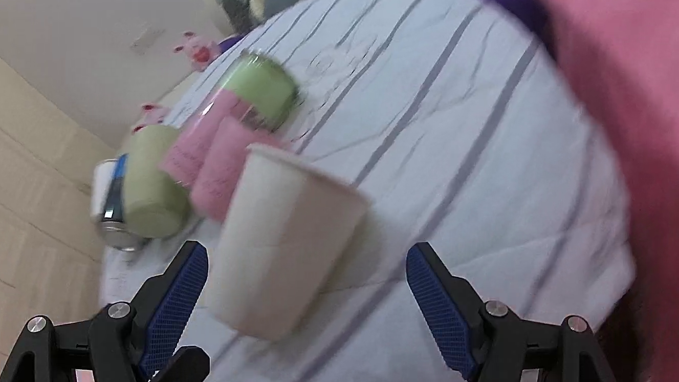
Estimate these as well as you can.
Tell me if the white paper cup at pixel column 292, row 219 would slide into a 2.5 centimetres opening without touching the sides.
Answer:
Nope
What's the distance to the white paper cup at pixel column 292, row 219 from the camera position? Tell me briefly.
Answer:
Estimated at 13.8 centimetres.
